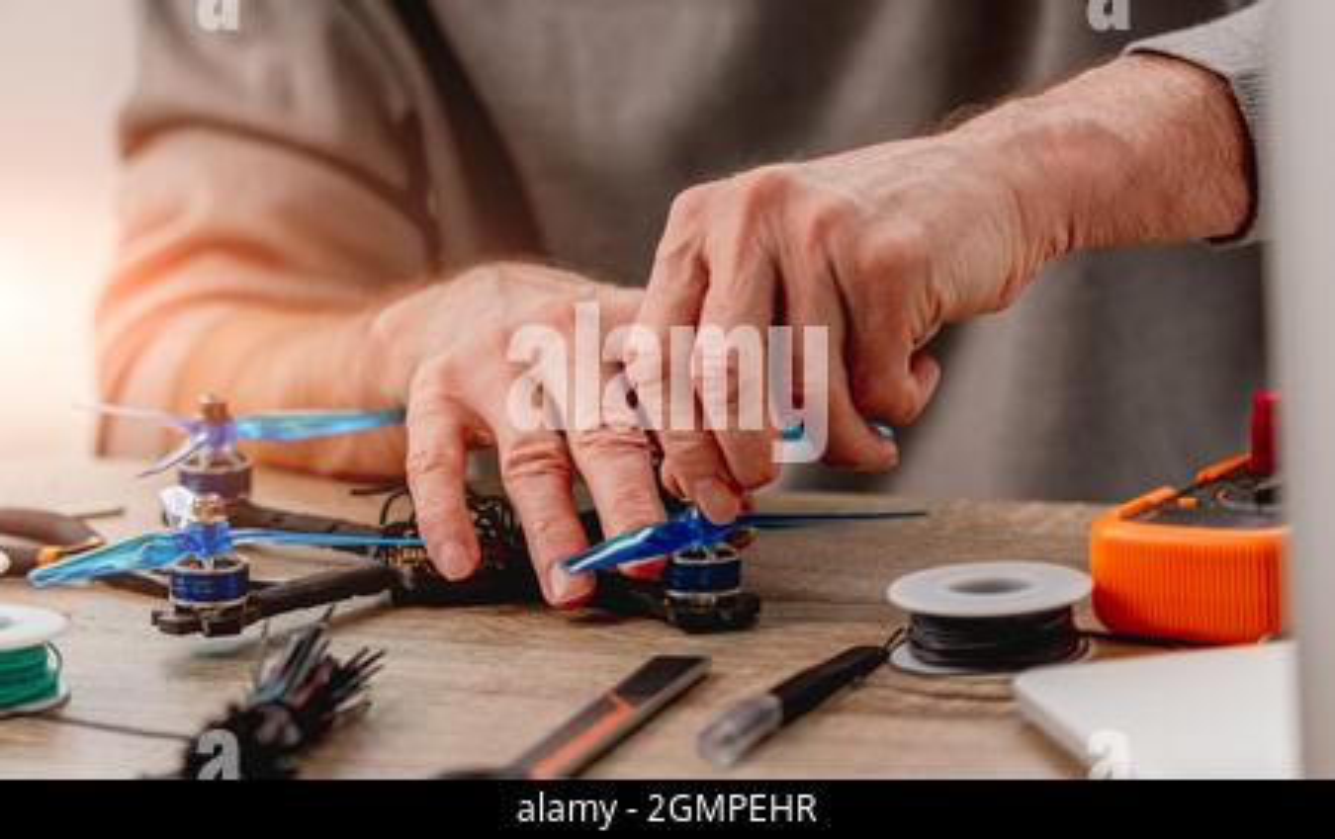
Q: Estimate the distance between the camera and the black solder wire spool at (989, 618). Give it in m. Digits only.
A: 0.836
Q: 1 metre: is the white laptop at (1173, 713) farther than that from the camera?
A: No
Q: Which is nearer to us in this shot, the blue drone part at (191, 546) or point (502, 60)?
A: blue drone part at (191, 546)
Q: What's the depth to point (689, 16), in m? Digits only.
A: 1.037
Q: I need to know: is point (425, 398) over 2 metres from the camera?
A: No
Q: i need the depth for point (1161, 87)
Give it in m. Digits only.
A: 0.915
